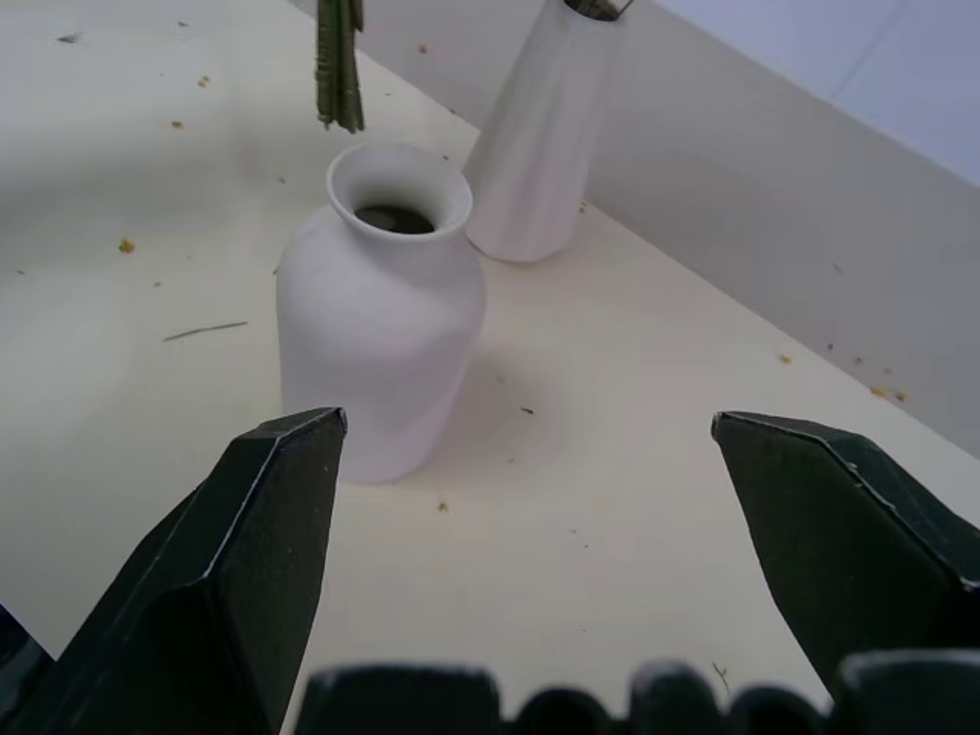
[request] In the real world, how wide is the round-bellied white vase seen at (x=383, y=328)? Tell me briefly.
[reply] I'd estimate 74 millimeters.
[request] Looking at this photo, what's the depth of the round-bellied white vase seen at (x=383, y=328)? Tell me briefly.
[reply] Somewhere near 208 millimeters.
